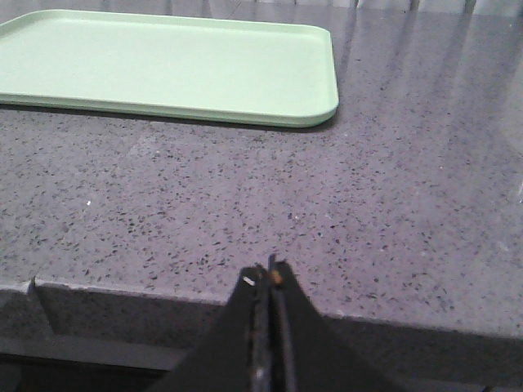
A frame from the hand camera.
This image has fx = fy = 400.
left/right + up/down from the gripper's centerline to the tray at [164, 66]

Needs 9.8 centimeters to the left and 4.2 centimeters up to point at the tray at [164, 66].

how much further does the gripper need to advance to be level with the tray at [164, 66]

31.5 centimeters more.

